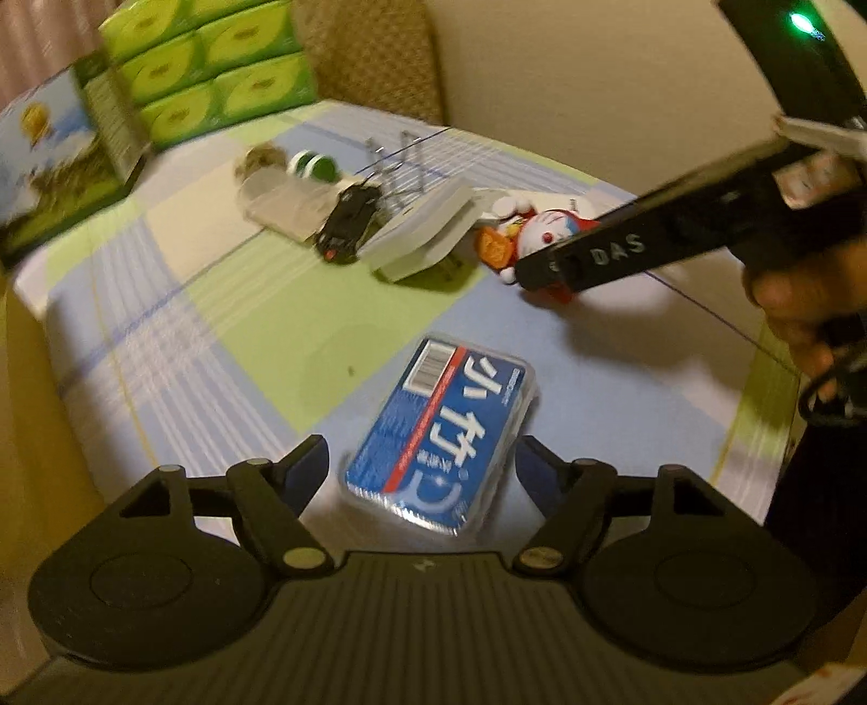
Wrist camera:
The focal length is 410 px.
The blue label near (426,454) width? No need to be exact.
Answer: 4 cm
